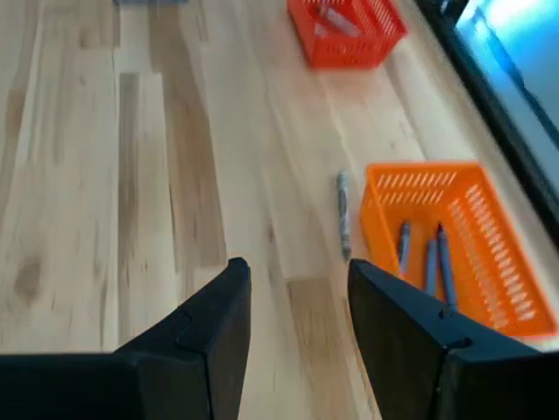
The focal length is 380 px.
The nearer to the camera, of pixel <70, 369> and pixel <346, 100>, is pixel <70, 369>.
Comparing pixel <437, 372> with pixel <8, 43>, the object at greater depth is pixel <8, 43>.
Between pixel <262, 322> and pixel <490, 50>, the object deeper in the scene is pixel <490, 50>.
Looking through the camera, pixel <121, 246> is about 31 cm away.
